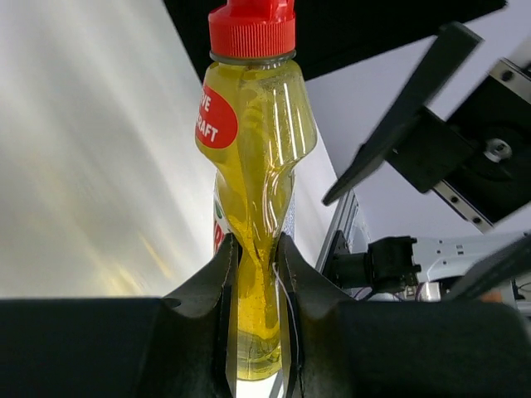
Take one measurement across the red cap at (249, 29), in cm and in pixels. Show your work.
True size ≈ 2.8 cm
Opposite edges: (210, 29), (294, 29)
Size in the image = 294 − 210 = 84 px
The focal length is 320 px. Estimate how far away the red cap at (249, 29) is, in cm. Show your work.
Distance = focal length × true size ÷ size in the image = 320 × 2.8 ÷ 84 = 10.7 cm
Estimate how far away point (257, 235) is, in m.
0.129
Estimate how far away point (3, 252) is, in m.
0.182
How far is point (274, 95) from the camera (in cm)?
10.8
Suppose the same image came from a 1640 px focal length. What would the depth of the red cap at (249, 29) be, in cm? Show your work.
Distance = focal length × true size ÷ size in the image = 1640 × 2.8 ÷ 84 = 54.7 cm
